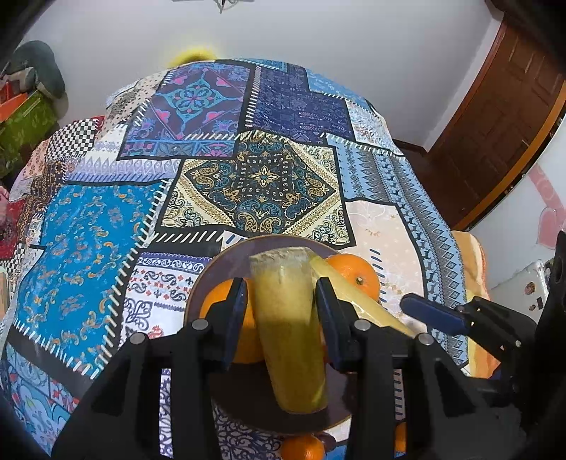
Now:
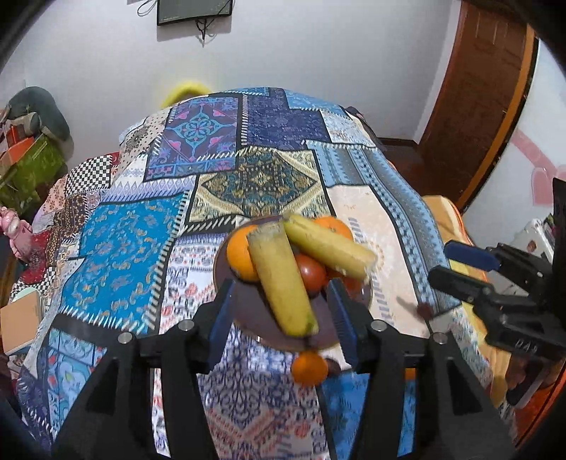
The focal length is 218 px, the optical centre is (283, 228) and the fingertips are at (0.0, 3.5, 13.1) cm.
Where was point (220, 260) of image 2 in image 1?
[197, 296]
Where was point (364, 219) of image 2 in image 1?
[388, 253]
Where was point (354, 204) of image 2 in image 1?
[378, 230]
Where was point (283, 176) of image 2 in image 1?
[294, 178]
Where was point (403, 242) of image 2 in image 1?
[427, 289]
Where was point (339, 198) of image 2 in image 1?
[360, 218]
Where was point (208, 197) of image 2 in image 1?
[190, 194]
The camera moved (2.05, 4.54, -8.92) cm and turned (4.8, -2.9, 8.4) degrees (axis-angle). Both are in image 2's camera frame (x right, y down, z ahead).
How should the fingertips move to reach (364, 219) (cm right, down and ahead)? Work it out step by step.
Match in image 1: (388, 253)
Lens distortion: too large to triangulate
Estimated depth ~ 33.0 cm
Right of the camera ~ 12.9 cm
Down from the camera ~ -1.4 cm
Offset = (right, down, depth) - fingertips = (12.9, -1.4, 33.0) - (0.0, 3.5, 13.1) = (12.9, -4.9, 19.9) cm
Is that point where the fingertips would close? no
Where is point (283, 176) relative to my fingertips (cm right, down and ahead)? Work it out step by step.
Match in image 1: (294, 178)
Lens distortion: small
With the camera's turn undone = (294, 178) rotated by (-4.8, 2.9, -8.4) degrees = (299, 195)
Disparity in y = 195 - 176 = 19 px
Pixels from centre = 195 - 228 = -33 px
Depth = (focal length * move down - pixels from centre * move ahead) / disparity = (218 * 4.54 - (-33) * (-8.92)) / 19 = (989.72 - 294.36) / 19 = 695.36 / 19 = 36.6 cm
Right of the camera ~ 0.0 cm
Down from the camera ~ -8.9 cm
Offset = (right, down, depth) - fingertips = (0.0, -8.9, 36.6) - (0.0, 3.5, 13.1) = (0.0, -12.4, 23.5) cm
Is that point where the fingertips would close? no
